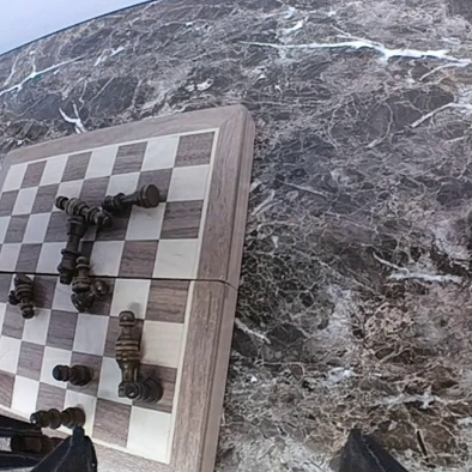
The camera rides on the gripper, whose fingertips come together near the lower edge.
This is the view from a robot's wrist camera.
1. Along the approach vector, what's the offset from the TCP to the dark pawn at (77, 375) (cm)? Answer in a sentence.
In the gripper's forward direction, the gap from the tips to the dark pawn at (77, 375) measures 14.3 centimeters.
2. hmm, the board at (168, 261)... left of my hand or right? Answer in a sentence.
The board at (168, 261) is positioned to the gripper's left.
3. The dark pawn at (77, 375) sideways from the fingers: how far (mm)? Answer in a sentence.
The left/right gap between the gripper fingers and the dark pawn at (77, 375) measures 99 millimeters left.
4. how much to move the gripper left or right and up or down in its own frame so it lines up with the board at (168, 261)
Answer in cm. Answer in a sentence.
Aligning the claw with the board at (168, 261) in the gripper's own frame takes 3.4 centimeters left and 4.1 centimeters down.
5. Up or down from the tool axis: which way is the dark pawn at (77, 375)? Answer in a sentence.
To aim directly at the dark pawn at (77, 375), the end effector must shift, in its own frame, down.
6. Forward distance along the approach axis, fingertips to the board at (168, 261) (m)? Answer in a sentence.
In the pointing direction, the distance still to close between the jaws and the board at (168, 261) is 0.190 meters.
